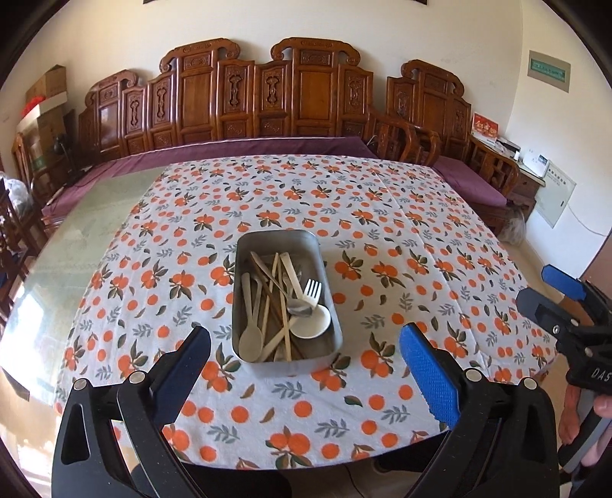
What distance is the point at (340,180) from the camera at?
(a) 390 millimeters
(b) 621 millimeters
(c) 245 millimeters
(d) 154 millimeters
Answer: (b)
Give me the range from the camera to the point at (137,114).
(a) 1009 millimeters
(b) 616 millimeters
(c) 376 millimeters
(d) 230 millimeters
Answer: (a)
Tell me how far into the scene the point at (372,387) sits, measured from the camera.
(a) 126 millimeters
(b) 256 millimeters
Answer: (b)
